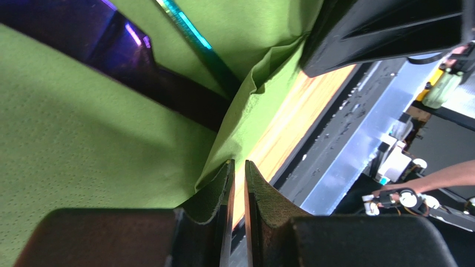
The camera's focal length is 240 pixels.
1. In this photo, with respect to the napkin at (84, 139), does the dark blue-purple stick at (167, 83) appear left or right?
Right
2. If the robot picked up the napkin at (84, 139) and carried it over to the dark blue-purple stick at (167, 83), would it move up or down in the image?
Up
